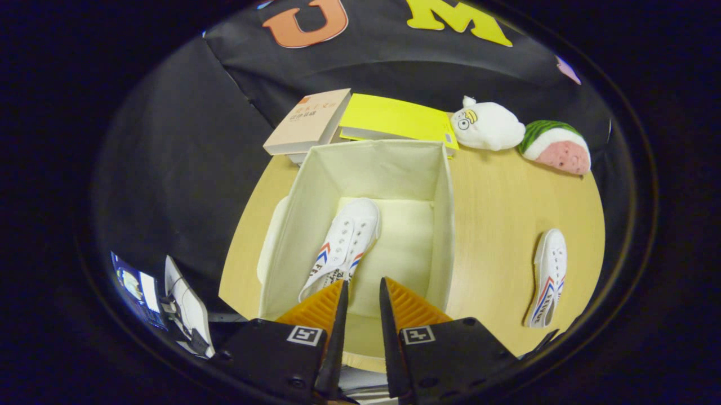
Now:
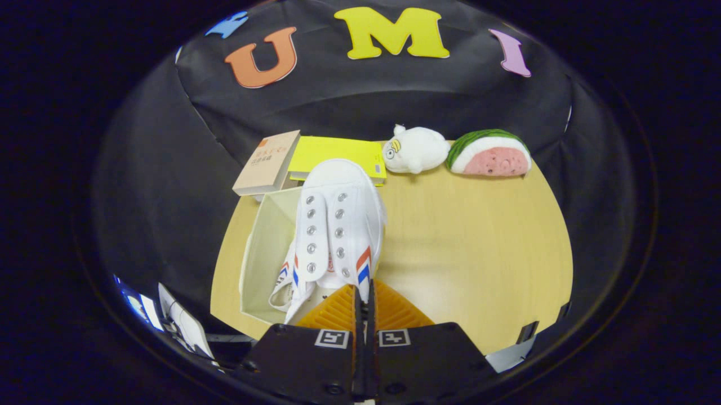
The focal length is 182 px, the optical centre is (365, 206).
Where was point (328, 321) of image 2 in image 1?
on the gripper
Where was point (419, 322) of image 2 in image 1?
on the gripper
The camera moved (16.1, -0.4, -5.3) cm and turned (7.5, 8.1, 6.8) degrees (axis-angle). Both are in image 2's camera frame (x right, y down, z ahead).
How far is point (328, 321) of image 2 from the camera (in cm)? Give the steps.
Match in image 1: it moves with the camera, so can't triangulate
Depth ~ 8.4 cm
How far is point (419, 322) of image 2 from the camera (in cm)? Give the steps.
Match in image 1: it moves with the camera, so can't triangulate
Depth ~ 7.8 cm
